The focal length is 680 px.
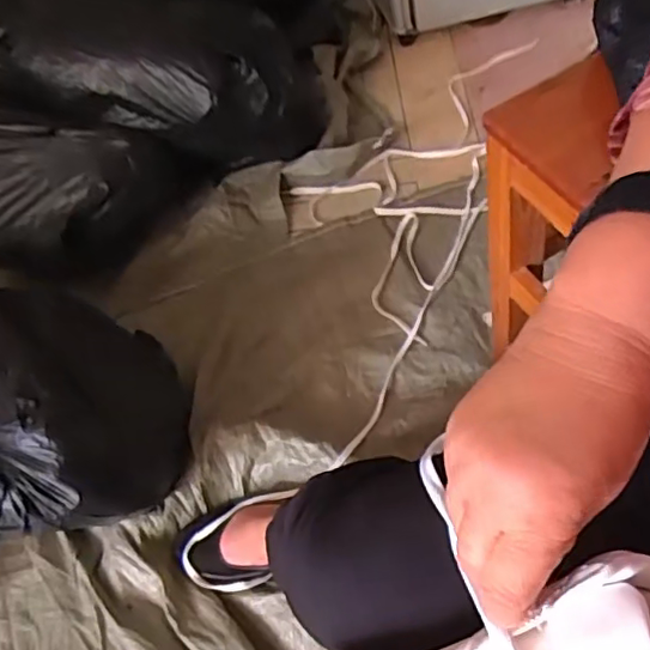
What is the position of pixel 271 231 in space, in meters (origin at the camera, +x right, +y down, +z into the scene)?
(-0.078, -0.143, 1.206)

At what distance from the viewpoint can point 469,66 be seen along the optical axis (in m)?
1.439

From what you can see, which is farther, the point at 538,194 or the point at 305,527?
the point at 538,194

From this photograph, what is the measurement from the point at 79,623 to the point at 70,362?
311 millimetres

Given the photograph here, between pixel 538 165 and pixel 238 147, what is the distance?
715mm

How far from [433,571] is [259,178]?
100.9cm

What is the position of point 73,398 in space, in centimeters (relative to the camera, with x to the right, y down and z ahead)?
(-25.5, 8.4, 76.3)

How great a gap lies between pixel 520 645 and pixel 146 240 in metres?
1.033

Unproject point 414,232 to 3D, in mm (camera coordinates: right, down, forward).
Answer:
(153, -140, 1128)

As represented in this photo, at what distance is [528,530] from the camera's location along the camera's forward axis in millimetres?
238

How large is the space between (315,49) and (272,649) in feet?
3.606

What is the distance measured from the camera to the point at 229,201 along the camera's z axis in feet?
4.078

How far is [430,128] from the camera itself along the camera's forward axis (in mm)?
1292

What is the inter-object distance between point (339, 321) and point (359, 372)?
0.319 feet

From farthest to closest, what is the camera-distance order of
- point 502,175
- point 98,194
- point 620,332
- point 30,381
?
1. point 98,194
2. point 30,381
3. point 502,175
4. point 620,332

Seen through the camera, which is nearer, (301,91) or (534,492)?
(534,492)

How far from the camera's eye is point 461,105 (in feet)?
4.314

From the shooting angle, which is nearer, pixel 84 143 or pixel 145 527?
pixel 145 527

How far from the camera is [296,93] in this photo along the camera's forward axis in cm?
112.1

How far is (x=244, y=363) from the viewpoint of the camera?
3.258 ft

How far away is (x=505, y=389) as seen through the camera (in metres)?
0.272

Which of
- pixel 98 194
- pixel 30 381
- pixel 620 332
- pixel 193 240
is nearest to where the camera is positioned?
pixel 620 332

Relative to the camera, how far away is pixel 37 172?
3.692 feet
